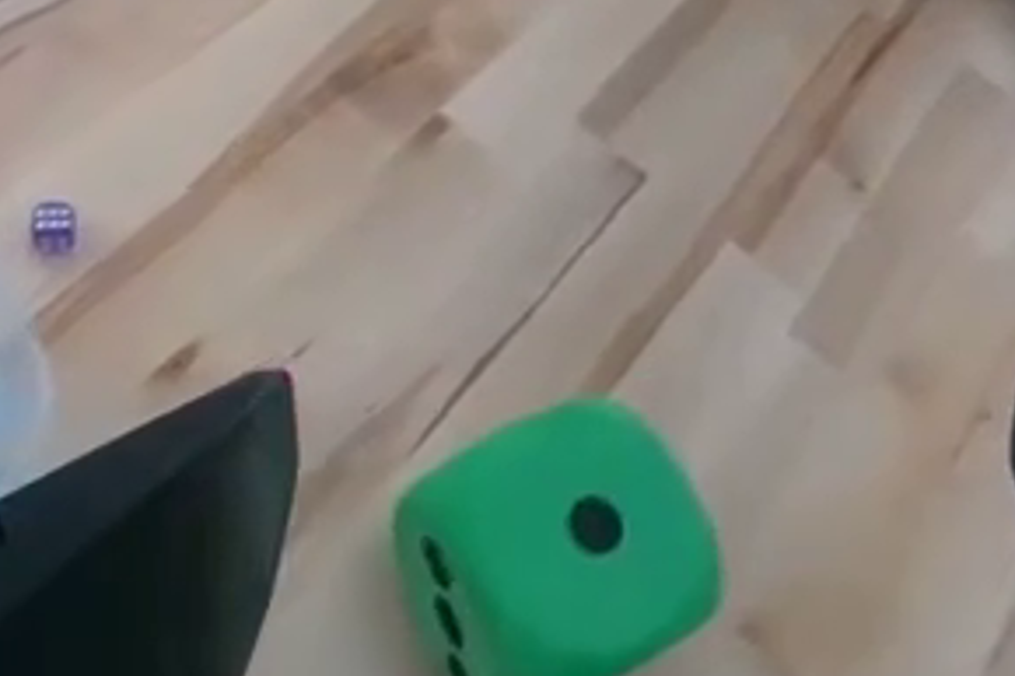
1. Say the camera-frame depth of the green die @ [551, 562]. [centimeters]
32.3 centimeters
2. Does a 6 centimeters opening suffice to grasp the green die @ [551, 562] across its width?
no
